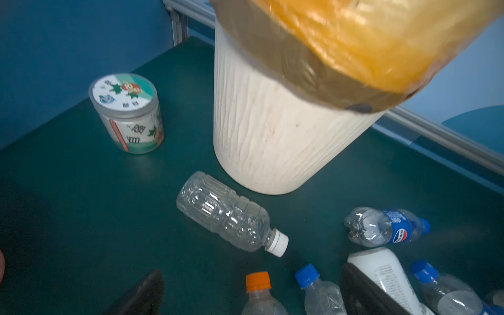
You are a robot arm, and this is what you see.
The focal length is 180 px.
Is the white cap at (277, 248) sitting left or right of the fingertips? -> right
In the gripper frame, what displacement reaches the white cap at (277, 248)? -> right: 1.5 inches, down: 4.3 inches and forward: 4.1 inches
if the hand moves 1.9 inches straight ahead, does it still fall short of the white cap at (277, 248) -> yes
